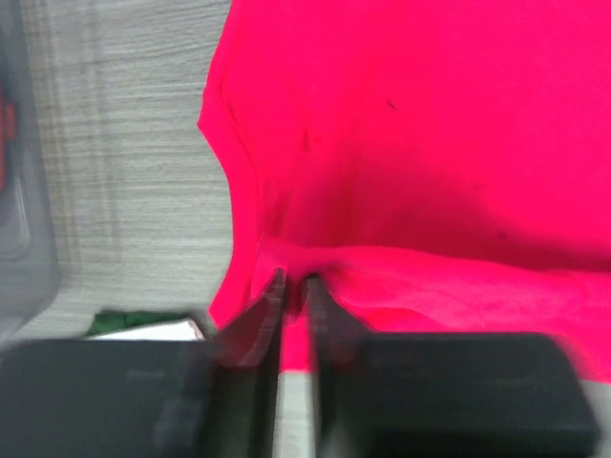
Question: How far does the camera sit from the point at (x=558, y=228)? Report lengths in inches. Format: JSON
Answer: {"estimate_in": 9.3}

Question: How far does the camera sit from the point at (x=383, y=176)? Report lengths in inches. Format: JSON
Answer: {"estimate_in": 9.9}

Question: How far does the camera sit from the point at (x=554, y=159)? Report lengths in inches. Format: JSON
Answer: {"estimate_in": 9.0}

Question: How far does the camera sit from the point at (x=356, y=57)? Report lengths in inches. Format: JSON
Answer: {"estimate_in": 9.3}

Question: How far does the camera sit from the point at (x=328, y=84)? Report lengths in inches. Format: JSON
Answer: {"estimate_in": 9.5}

